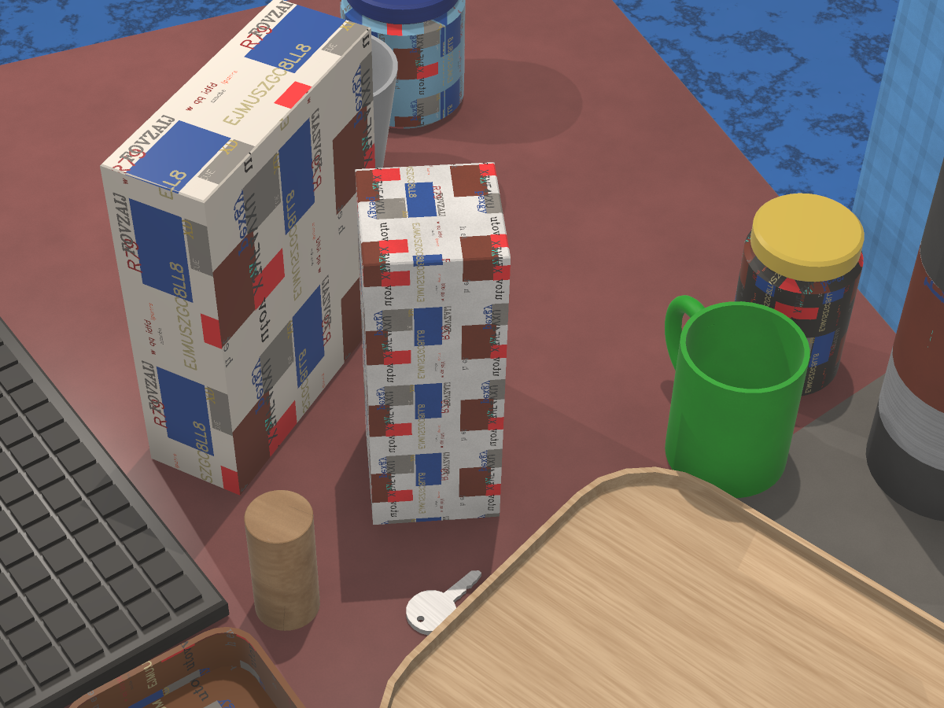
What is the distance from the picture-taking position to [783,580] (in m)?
0.92

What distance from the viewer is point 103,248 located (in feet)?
3.62

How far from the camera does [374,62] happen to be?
1119 mm

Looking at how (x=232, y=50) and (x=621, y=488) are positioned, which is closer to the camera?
(x=232, y=50)

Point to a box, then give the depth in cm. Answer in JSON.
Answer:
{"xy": [433, 339], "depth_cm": 85.0}

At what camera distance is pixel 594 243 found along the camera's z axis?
1114 mm

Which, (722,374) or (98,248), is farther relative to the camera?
(98,248)

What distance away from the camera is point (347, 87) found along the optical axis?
90.8 cm

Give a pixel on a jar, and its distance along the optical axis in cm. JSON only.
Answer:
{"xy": [805, 273], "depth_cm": 94.7}

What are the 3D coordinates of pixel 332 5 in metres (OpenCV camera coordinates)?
(-0.105, -0.261, 1.296)

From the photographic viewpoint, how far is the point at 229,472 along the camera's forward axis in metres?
0.95

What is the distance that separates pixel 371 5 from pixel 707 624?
0.47 meters

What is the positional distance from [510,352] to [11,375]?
11.54 inches

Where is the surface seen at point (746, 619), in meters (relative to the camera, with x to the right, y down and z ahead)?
(0.144, 0.139, 0.904)

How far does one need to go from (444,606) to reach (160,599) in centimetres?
14.7

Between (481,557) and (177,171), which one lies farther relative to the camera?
(481,557)

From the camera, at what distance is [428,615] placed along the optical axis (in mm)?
902

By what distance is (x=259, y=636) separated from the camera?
0.90 meters

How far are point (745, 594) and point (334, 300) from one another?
283 millimetres
